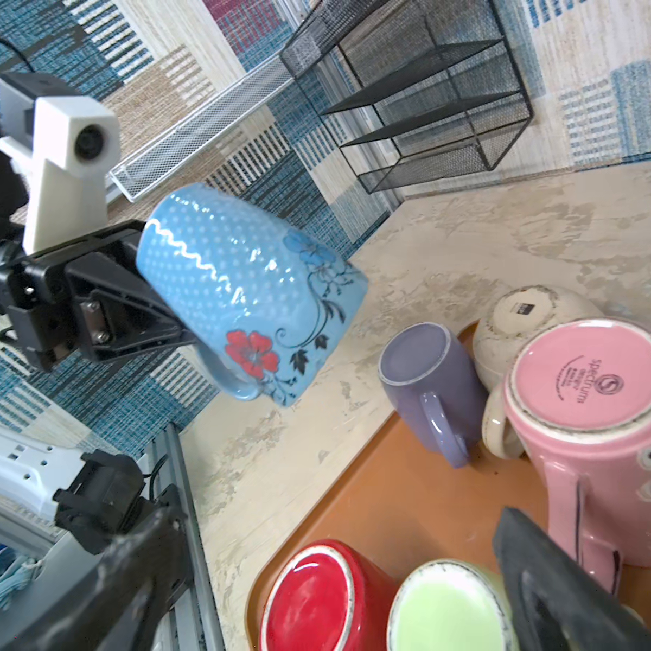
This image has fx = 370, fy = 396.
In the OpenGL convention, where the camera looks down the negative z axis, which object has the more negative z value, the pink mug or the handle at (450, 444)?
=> The handle.
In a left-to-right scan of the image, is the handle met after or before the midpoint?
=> After.
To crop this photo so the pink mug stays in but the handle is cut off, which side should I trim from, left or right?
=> Left.
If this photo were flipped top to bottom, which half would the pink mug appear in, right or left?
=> Right.
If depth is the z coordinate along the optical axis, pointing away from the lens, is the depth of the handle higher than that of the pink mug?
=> Yes.
